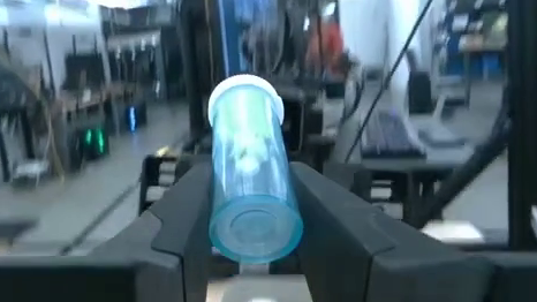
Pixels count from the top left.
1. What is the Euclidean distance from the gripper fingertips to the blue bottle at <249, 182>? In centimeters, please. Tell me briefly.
From the end effector fingertips to the blue bottle at <249, 182> it is 2.3 cm.
